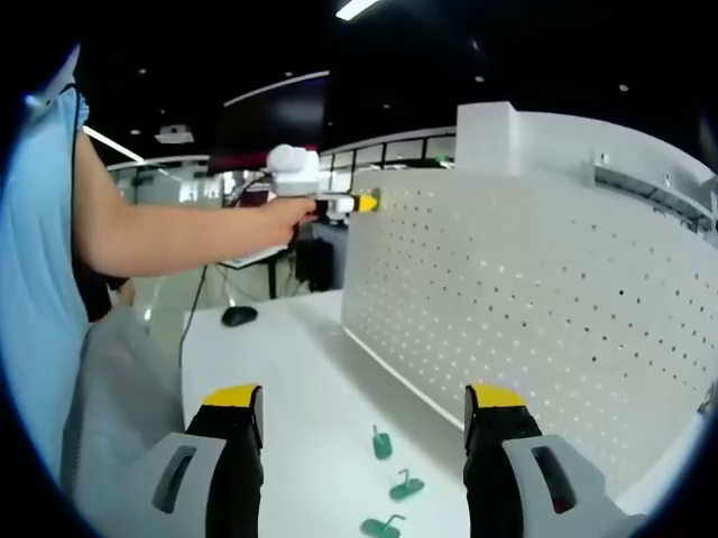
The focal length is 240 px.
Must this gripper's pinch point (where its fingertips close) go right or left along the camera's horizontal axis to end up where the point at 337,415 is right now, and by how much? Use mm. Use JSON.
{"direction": "left", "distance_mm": 53}

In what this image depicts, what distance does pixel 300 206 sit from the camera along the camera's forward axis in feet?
1.045

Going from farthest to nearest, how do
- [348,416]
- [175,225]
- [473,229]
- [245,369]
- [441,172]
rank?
[245,369]
[348,416]
[441,172]
[473,229]
[175,225]

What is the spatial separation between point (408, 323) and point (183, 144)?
6.172 meters

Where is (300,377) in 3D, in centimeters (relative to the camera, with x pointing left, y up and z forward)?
(11.6, -18.2, 39.9)

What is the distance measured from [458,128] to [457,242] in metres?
2.929

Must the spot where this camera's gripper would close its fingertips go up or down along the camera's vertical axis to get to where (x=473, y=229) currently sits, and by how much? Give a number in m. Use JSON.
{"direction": "up", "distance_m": 0.118}

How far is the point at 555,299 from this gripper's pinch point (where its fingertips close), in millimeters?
212

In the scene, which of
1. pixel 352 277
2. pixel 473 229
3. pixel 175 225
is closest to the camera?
pixel 175 225

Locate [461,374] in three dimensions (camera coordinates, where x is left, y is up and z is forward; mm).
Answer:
(-144, -142, 309)

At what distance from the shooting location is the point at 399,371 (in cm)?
42.1

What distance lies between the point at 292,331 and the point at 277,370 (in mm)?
146

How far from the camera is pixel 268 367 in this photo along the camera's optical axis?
407 mm

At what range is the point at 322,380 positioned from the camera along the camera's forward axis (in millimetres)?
399

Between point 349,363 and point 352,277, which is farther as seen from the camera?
point 352,277

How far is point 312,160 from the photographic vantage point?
0.301 meters

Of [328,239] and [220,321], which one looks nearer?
[220,321]

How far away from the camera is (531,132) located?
1799 millimetres

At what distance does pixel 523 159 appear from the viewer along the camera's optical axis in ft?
6.494

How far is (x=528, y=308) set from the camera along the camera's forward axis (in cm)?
22.5

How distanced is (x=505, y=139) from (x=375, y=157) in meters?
3.096

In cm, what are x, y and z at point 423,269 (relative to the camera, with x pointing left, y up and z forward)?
(-9.1, 1.3, 35.6)

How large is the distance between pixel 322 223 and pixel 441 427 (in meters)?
2.870

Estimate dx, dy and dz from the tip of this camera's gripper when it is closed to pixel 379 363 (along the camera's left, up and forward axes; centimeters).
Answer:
(-2.2, -12.0, 33.7)

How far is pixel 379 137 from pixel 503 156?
9.064 feet

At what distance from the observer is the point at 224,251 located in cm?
26.8

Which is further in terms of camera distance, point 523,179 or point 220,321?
point 220,321
